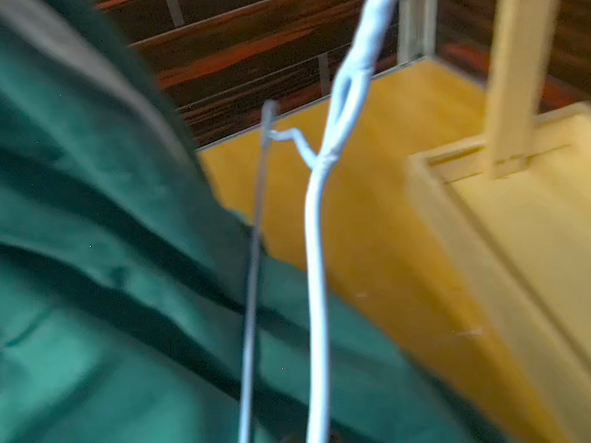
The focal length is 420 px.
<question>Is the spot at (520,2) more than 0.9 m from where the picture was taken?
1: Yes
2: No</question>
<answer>2</answer>
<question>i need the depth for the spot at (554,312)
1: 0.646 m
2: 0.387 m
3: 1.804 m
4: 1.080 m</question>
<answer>2</answer>
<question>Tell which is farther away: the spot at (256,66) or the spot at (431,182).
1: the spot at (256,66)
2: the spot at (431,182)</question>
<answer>1</answer>
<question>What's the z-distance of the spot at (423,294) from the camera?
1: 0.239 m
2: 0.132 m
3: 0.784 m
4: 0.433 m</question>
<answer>4</answer>
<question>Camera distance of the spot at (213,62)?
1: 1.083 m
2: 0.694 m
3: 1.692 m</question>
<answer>2</answer>
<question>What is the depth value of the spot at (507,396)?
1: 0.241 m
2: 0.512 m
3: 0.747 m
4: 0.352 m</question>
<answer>4</answer>
